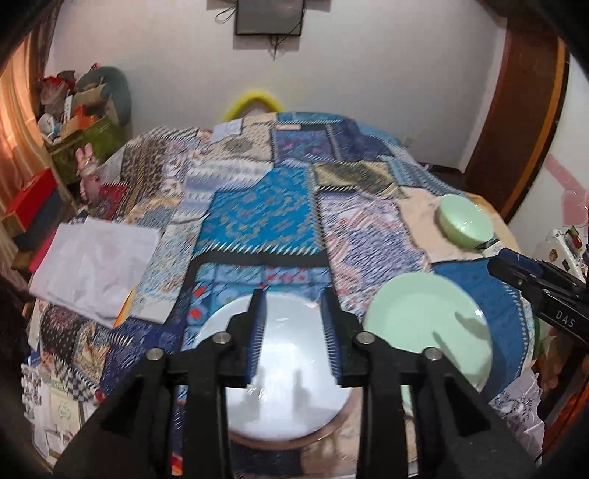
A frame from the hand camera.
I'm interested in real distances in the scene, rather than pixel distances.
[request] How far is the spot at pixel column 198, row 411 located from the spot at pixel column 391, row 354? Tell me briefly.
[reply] 6.3 centimeters or so.
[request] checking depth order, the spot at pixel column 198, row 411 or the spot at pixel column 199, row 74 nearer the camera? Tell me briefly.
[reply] That would be the spot at pixel column 198, row 411.
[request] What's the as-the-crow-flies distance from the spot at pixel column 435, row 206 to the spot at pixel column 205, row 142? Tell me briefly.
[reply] Just about 77.7 centimeters.
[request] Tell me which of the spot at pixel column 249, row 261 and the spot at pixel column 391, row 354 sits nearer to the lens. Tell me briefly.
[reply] It's the spot at pixel column 391, row 354.
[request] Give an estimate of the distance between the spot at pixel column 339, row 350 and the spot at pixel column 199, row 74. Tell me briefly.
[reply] Around 158.3 centimeters.
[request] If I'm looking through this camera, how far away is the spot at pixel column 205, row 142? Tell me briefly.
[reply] 74.9 centimeters.
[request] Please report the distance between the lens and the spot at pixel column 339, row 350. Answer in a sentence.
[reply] The spot at pixel column 339, row 350 sits about 7.2 centimeters away.
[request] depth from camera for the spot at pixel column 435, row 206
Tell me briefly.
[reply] 43.8 centimeters, roughly.
